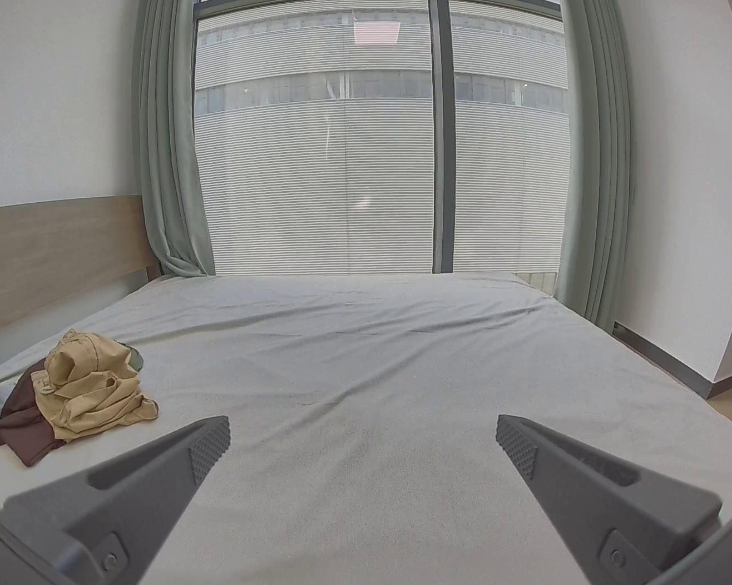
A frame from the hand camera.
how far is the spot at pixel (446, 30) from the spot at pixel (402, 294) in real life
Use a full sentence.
Taking depth into account, the spot at pixel (402, 294) and the spot at pixel (446, 30) are 138.0 cm apart.
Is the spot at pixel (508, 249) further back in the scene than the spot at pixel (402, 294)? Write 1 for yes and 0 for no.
1
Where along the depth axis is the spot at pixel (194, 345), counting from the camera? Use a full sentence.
Seen from the camera, the spot at pixel (194, 345) lies at a depth of 75.2 cm.
